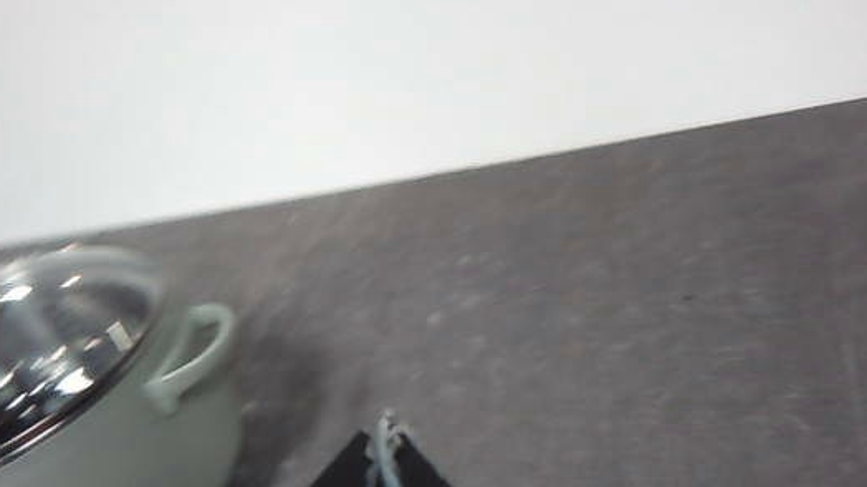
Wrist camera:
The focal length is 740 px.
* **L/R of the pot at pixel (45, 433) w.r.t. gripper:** Left.
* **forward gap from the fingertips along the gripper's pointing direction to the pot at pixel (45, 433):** 20 cm.
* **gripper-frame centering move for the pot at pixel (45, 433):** 16 cm left; 12 cm down.
